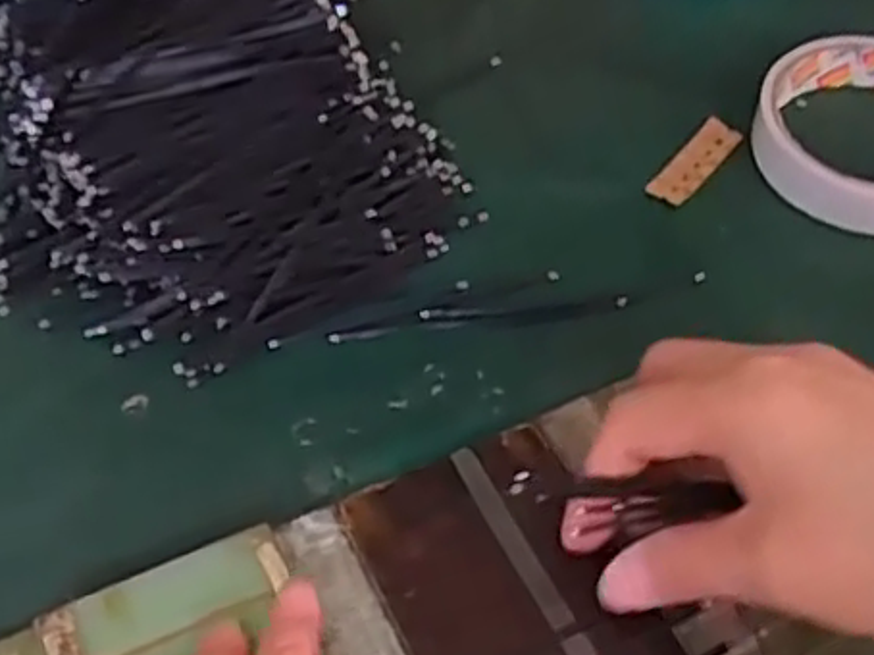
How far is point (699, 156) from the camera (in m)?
0.419
